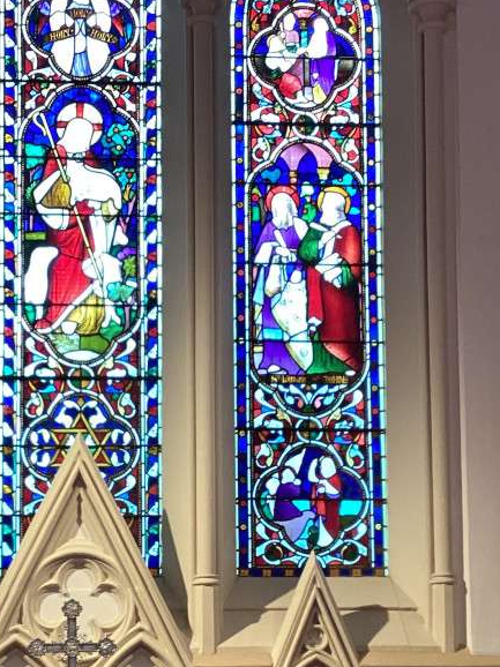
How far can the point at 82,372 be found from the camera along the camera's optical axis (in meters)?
6.99

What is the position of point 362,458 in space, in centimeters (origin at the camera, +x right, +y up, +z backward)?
(55, -62, -704)

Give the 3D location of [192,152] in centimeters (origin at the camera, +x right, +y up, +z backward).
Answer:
(-28, 87, -708)

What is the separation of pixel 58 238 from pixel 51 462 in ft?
3.69

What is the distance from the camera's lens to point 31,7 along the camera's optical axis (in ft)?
24.3

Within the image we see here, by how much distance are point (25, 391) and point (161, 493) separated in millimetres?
833

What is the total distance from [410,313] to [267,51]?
155 cm

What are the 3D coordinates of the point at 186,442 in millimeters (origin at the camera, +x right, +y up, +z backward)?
(-305, -524, -6824)

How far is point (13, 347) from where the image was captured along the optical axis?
6.98 m

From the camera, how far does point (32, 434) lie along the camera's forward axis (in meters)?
6.89

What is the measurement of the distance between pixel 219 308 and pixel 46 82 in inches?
58.2

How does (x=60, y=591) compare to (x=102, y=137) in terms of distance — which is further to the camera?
(x=102, y=137)

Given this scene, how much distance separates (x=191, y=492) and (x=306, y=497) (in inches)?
23.6

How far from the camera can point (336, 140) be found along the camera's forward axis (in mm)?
7419

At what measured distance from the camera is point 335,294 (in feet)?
23.7

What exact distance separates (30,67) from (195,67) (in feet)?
2.77

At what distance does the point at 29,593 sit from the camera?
613cm

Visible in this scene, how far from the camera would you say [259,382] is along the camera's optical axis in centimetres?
707

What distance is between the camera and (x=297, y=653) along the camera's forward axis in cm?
616
